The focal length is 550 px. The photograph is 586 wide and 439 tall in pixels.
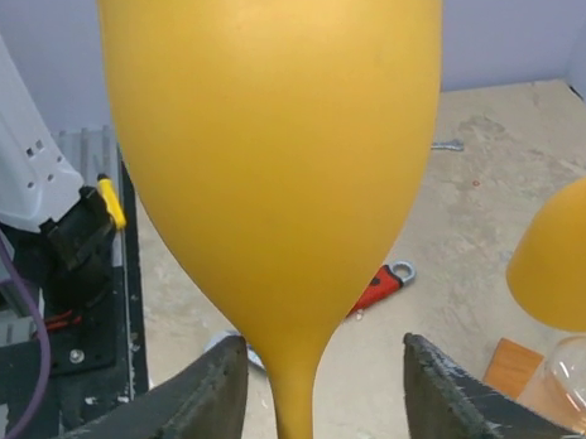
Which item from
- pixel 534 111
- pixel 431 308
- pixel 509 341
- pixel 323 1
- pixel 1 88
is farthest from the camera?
pixel 534 111

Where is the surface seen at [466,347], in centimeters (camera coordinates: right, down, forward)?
(18.2, 13.4, 55.5)

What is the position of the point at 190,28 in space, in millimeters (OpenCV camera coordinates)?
(-18, -34, 102)

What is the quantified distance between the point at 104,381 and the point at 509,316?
1.403 ft

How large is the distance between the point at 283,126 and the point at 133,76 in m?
0.033

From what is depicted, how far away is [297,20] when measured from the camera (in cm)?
9.9

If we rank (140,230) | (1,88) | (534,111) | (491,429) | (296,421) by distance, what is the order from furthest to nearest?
(534,111)
(140,230)
(1,88)
(296,421)
(491,429)

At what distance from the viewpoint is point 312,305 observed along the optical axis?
119 millimetres

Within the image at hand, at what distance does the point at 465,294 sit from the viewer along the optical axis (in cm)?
60.3

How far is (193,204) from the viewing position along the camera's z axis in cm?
11.3

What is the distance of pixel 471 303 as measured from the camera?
0.595 metres

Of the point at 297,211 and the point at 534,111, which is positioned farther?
the point at 534,111

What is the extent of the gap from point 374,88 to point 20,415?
532 mm

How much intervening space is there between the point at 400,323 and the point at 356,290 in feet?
1.560

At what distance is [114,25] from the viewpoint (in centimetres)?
11.5

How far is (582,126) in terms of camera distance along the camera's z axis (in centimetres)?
82.0

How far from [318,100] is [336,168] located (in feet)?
0.044

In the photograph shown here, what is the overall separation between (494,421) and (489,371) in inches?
18.87

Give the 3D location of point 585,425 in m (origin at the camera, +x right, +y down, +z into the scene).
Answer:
(0.163, 0.115, 0.287)

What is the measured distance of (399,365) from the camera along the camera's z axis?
0.544 meters

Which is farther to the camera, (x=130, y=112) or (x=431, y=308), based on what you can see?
(x=431, y=308)

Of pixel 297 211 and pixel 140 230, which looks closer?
pixel 297 211

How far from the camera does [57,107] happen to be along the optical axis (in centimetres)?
78.4
